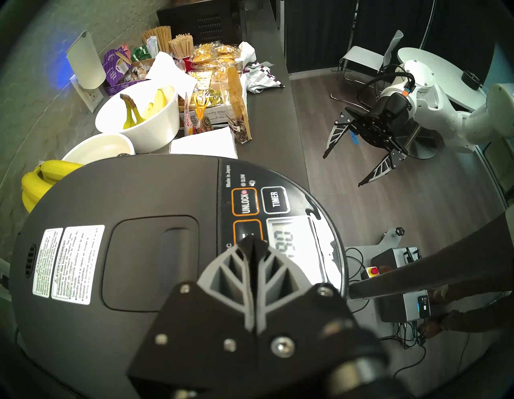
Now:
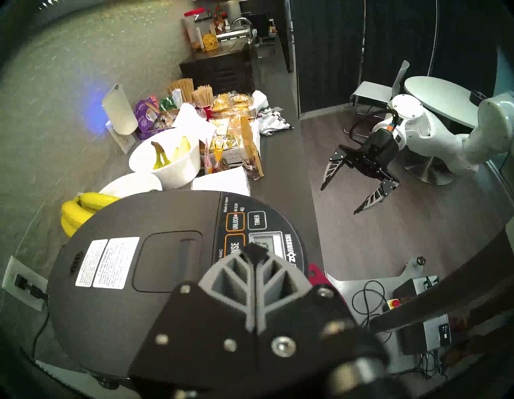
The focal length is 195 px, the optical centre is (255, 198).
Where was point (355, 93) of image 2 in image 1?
[345, 57]
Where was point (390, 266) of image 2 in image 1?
[369, 234]
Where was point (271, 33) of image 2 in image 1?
out of view
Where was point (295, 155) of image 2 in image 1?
[286, 117]
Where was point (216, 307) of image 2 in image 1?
on the gripper
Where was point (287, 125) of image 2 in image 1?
[277, 82]
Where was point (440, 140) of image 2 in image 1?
[444, 114]
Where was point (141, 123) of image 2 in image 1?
[110, 76]
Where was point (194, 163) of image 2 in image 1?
[172, 122]
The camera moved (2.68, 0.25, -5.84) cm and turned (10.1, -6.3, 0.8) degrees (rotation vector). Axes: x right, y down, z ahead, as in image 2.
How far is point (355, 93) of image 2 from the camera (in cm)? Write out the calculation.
In image 1: (345, 57)
Lens distortion: too large to triangulate
Estimated depth ≈ 190.3 cm
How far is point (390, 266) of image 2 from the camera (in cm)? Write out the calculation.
In image 1: (369, 234)
Lens distortion: too large to triangulate
Estimated depth ≈ 120.4 cm
